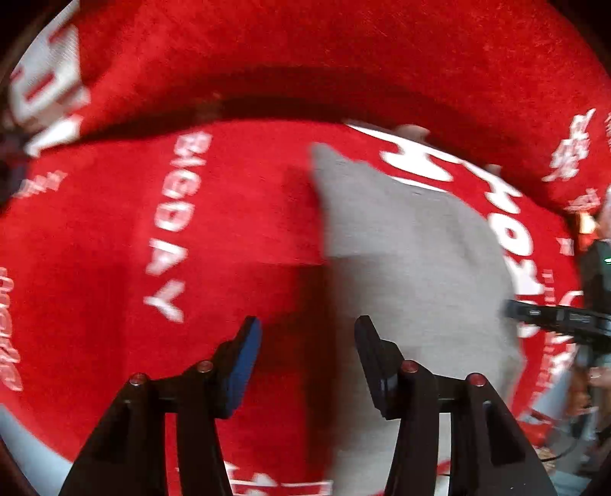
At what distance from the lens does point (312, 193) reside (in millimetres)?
245

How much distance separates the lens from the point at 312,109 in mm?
230

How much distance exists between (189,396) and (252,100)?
26.3cm

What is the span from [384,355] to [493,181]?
1.449 feet

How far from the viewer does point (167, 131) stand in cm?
22.9

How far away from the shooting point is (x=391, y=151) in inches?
11.09

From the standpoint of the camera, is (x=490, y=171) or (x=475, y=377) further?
(x=490, y=171)

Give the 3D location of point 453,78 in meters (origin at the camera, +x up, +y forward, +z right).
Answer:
(0.193, 0.162, 0.156)

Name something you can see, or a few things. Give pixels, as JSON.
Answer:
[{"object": "small grey garment", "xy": [411, 267]}]

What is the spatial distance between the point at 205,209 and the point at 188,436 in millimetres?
221

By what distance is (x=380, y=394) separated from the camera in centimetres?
7.6

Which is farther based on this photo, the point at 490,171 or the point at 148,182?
the point at 490,171

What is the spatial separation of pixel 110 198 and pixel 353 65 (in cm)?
30.8

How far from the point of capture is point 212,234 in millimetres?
224

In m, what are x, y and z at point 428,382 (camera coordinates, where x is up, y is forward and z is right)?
(-0.044, 0.067, 0.043)

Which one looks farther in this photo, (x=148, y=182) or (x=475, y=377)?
(x=148, y=182)

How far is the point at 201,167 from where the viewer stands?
237mm

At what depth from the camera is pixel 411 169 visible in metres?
0.282
